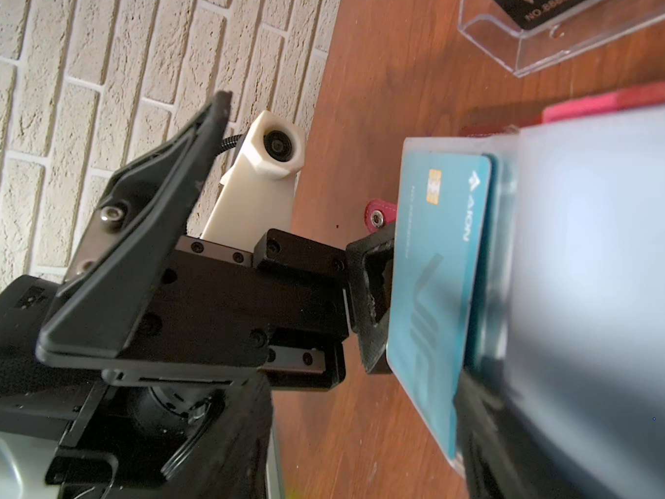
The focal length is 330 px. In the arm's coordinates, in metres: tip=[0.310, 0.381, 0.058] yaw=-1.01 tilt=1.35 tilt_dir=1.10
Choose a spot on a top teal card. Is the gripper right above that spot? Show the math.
Top teal card: at (441, 272)
Going straight down, the gripper lands at: (432, 391)
Gap right in the picture ≈ 0.015 m
Gap up in the picture ≈ 0.031 m
Picture right, in the arm's axes = (cos(yaw), sin(yaw)) = (cos(-1.01), sin(-1.01)) = (0.532, -0.847)
Picture up, in the arm's axes = (-sin(yaw), cos(yaw)) = (0.847, 0.532)
Move = gap right × picture right + gap up × picture up = 0.015 × (0.532, -0.847) + 0.031 × (0.847, 0.532) = (0.034, 0.004) m
Goal = tip + move = (0.310, 0.381) + (0.034, 0.004) = (0.344, 0.385) m
Length of the move = √(0.034² + 0.004²) = 0.034 m
Lined up (within 0.02 m)? 0.034 ≥ 0.02, so no
